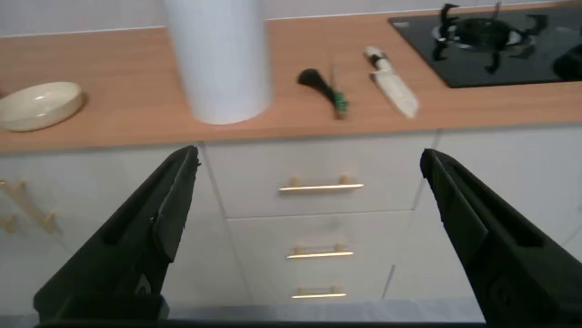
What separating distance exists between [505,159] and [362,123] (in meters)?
0.261

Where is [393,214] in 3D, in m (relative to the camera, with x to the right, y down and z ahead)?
(0.198, 0.098, 0.577)

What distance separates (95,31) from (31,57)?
0.205 meters

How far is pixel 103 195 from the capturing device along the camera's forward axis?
1.723 ft

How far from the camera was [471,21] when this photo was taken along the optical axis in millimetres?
628

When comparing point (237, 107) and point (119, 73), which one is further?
point (119, 73)

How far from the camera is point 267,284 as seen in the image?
0.800 metres

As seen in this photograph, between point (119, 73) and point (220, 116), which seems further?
point (119, 73)

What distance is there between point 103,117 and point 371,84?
0.427 metres

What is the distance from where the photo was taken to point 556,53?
1.797 feet

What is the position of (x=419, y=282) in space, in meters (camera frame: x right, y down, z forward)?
(0.344, 0.318, 0.792)

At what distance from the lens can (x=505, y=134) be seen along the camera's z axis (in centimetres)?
44.6

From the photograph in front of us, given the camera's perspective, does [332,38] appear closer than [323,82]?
No

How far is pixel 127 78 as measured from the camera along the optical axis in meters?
0.549

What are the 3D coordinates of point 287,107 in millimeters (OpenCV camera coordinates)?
(-5, -84, 449)

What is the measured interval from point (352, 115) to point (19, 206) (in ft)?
2.030

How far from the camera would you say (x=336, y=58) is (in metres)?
0.577

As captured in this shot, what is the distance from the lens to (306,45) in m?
0.631

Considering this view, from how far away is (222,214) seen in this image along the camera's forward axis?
567 mm

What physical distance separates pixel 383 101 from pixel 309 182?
17.6cm

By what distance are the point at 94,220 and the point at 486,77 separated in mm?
765
